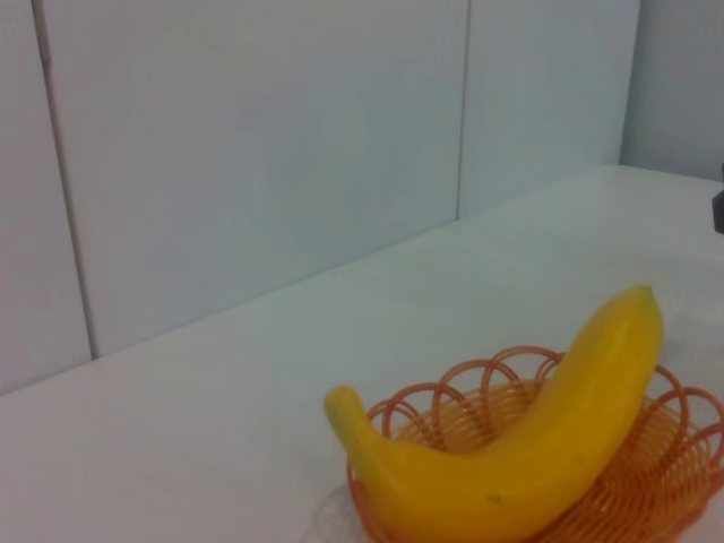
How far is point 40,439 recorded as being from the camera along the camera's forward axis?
1.210 ft

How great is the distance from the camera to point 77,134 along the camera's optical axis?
39.1 centimetres

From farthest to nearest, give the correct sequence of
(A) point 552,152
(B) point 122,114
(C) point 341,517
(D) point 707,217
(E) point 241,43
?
1. (A) point 552,152
2. (D) point 707,217
3. (E) point 241,43
4. (B) point 122,114
5. (C) point 341,517

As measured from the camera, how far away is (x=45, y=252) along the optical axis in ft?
1.30

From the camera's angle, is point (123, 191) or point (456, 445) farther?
point (123, 191)

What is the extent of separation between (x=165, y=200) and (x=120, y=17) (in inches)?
4.37

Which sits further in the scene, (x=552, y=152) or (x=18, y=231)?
(x=552, y=152)

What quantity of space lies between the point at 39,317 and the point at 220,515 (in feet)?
0.58

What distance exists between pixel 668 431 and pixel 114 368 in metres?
0.32

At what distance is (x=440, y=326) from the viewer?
1.584 ft

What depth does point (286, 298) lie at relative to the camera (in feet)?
1.74

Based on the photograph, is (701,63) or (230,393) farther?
(701,63)

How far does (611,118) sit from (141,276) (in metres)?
0.67

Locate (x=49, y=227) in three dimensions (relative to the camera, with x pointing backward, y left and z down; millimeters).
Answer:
(-395, 173, -27)

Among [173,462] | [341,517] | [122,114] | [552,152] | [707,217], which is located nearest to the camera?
[341,517]

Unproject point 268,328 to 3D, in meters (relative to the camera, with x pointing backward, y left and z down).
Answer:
(-0.482, 0.060, 0.038)

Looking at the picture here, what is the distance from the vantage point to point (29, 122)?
1.217 ft

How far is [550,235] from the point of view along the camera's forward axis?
656 millimetres

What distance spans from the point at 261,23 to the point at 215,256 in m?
0.16

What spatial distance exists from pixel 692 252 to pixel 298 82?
0.37m

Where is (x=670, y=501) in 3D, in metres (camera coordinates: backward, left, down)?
(-0.289, -0.131, 0.094)

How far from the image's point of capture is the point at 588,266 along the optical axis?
58.2 cm

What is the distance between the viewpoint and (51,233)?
39.6 cm
